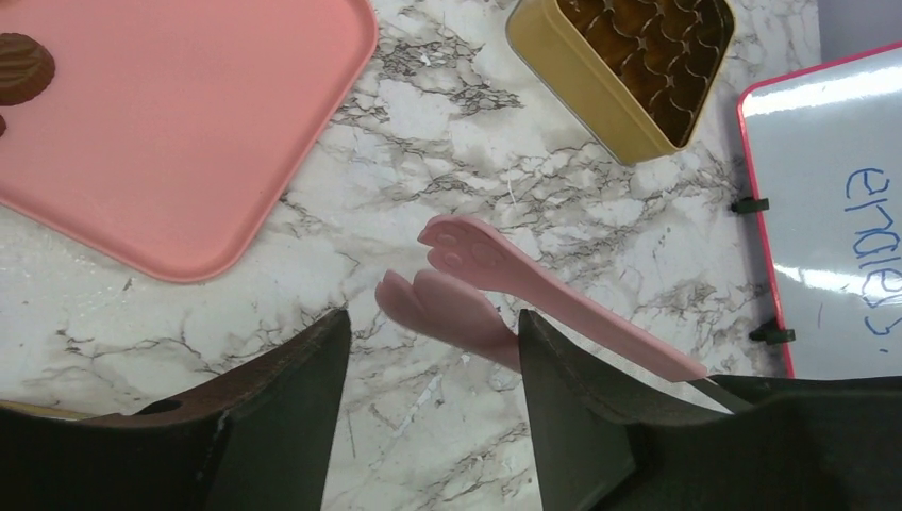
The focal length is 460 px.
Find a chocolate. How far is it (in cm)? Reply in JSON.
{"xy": [27, 59], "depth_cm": 21.6}
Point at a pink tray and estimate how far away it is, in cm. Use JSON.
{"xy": [154, 149], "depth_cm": 25.0}
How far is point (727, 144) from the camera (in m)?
0.531
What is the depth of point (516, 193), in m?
0.375
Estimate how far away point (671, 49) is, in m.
0.409
